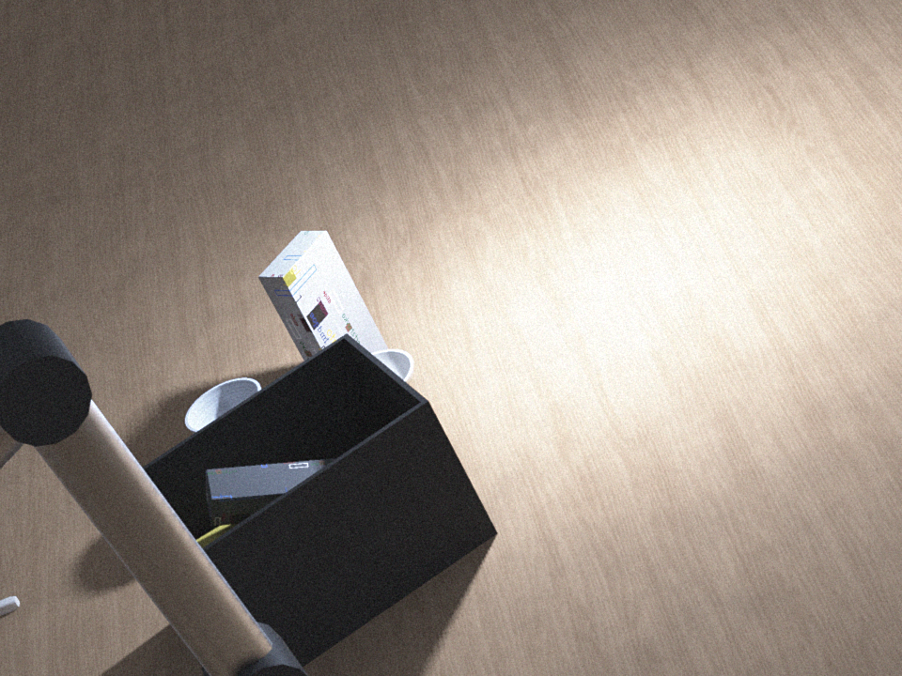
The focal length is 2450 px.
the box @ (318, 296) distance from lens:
2.68 m.
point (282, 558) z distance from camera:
2.30 m.
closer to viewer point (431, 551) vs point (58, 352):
Point (58, 352).
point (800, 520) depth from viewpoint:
2.22 m.
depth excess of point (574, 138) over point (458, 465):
0.65 m.
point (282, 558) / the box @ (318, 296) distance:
0.46 m.
